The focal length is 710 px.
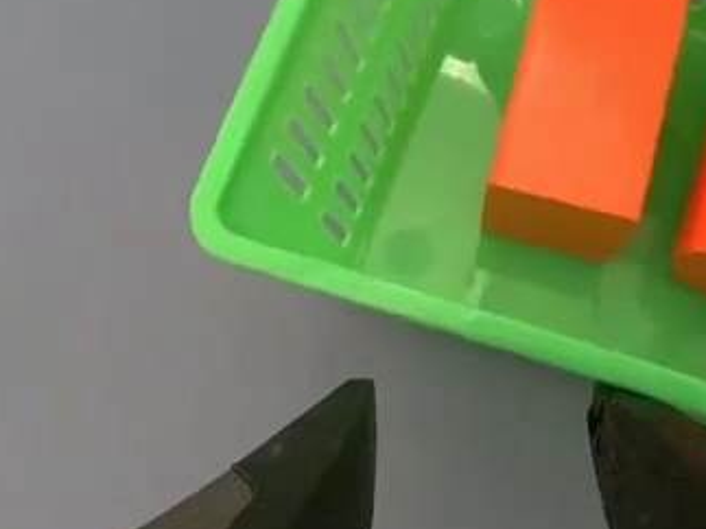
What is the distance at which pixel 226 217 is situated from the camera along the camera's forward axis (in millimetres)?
110

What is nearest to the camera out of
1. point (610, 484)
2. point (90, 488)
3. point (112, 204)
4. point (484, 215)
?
point (610, 484)

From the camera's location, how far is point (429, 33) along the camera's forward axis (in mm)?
167

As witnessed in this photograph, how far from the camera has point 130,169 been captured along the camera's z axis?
196 millimetres

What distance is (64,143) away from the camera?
0.663ft

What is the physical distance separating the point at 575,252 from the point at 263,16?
4.36 inches

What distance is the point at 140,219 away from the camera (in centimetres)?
19.1

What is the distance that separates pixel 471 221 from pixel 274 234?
0.185 ft

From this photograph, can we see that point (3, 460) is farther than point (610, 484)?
Yes

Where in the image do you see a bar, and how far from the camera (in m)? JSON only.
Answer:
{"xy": [597, 84], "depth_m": 0.133}

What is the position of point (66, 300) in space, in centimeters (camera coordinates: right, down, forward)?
(-7.3, 0.9, 18.8)

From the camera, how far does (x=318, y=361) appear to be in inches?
6.77

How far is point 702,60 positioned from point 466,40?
57mm

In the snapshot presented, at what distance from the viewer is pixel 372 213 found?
0.535 feet

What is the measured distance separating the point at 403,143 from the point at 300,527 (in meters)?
0.116

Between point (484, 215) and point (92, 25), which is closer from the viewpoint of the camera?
point (484, 215)

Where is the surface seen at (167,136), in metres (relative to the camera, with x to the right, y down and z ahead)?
(-0.050, -0.034, 0.197)

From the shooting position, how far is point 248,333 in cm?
17.7
